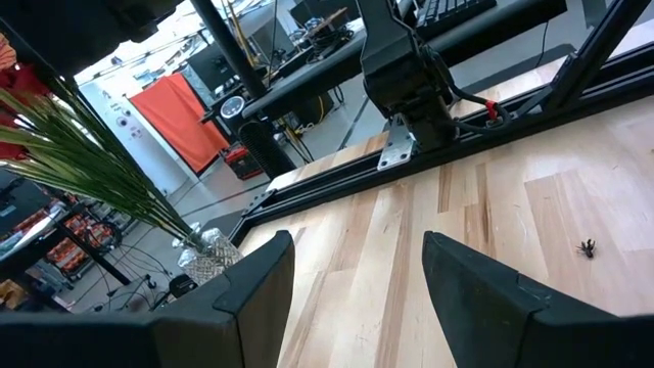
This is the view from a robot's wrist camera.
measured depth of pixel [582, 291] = 21.4 cm
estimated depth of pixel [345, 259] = 38.4 cm
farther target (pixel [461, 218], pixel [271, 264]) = Pixel [461, 218]
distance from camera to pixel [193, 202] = 458.8 cm
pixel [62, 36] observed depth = 20.8 cm
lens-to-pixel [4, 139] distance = 24.5 cm
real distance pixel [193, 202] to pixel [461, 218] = 471.7 cm
